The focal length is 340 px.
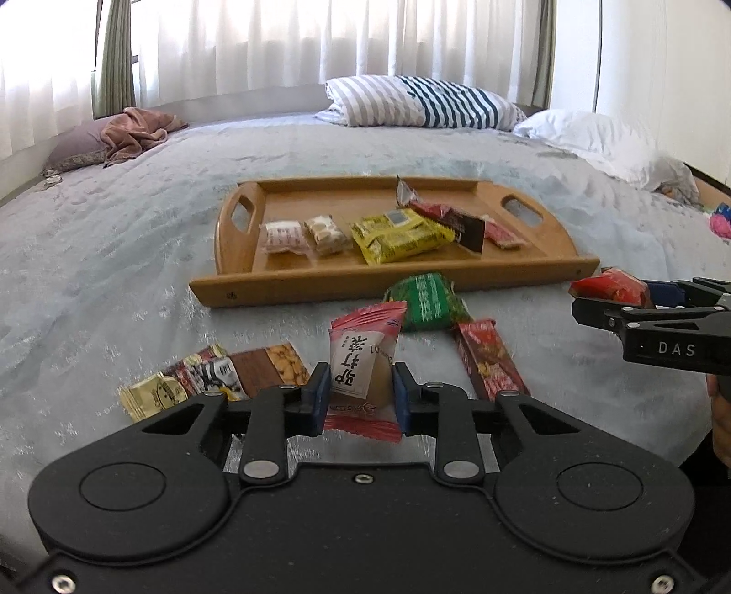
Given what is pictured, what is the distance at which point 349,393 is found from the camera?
13.8cm

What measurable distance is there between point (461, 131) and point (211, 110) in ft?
3.875

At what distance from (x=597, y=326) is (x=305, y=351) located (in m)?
0.189

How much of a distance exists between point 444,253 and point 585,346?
0.504 ft

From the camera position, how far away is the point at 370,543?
0.042 m

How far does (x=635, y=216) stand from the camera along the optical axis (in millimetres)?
520

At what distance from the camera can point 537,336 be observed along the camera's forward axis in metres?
0.226

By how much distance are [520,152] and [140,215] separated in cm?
101.0

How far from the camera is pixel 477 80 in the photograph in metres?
1.533

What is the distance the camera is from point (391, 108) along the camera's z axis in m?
1.131

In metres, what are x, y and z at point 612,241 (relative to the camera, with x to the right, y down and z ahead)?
(0.351, -0.066, 0.384)

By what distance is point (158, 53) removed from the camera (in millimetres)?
1134

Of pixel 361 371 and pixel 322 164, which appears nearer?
pixel 361 371

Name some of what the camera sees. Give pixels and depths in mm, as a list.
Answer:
- green packet (427, 301): 231 mm
- bed (114, 251): 277 mm
- pink-and-white candy packet (362, 365): 141 mm
- wooden tray (319, 283): 245 mm
- yellow packet (397, 235): 305 mm

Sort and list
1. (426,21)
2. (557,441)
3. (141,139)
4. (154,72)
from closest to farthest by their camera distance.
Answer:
(557,441)
(141,139)
(154,72)
(426,21)

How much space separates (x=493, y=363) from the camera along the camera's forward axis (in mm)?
184

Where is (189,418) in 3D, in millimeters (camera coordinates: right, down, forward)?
(-50, 37, 83)
